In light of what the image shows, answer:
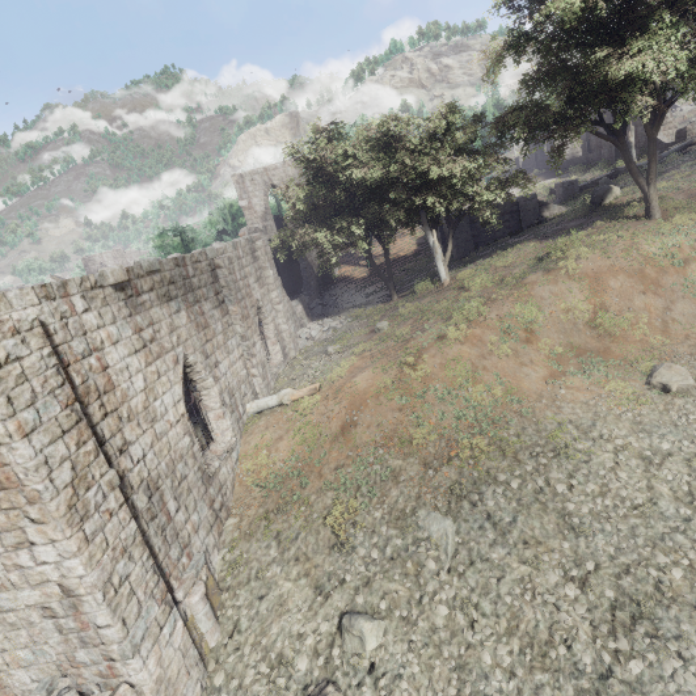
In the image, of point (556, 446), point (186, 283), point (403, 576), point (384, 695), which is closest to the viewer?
point (384, 695)

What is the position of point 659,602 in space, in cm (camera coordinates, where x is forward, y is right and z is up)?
(791, 598, -484)

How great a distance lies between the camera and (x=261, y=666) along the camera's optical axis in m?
9.38

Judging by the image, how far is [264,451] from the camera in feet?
44.9

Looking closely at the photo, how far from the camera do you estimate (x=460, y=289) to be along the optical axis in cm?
1973

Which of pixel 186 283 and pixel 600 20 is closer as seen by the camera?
pixel 186 283

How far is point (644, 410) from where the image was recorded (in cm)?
1170

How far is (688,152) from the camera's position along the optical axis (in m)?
27.4

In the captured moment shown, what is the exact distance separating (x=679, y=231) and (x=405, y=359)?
39.9 feet

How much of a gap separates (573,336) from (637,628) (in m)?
9.50

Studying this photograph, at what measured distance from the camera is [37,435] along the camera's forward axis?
7.05 meters

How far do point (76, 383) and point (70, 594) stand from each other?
11.7 ft

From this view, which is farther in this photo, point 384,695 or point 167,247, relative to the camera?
point 167,247

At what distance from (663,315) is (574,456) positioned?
7.46 meters

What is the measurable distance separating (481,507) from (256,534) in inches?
238

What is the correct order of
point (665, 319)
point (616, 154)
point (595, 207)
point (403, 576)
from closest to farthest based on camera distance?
1. point (403, 576)
2. point (665, 319)
3. point (595, 207)
4. point (616, 154)

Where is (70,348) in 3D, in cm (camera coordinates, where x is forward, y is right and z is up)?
(841, -529, 3)

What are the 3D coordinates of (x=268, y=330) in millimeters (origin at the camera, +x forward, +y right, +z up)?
(20372, -3772, 875)

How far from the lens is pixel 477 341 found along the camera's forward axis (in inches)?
567

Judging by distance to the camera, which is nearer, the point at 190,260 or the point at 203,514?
the point at 203,514

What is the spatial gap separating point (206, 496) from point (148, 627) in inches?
138

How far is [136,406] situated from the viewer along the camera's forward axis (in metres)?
9.83

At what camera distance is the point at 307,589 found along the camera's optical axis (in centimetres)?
1026
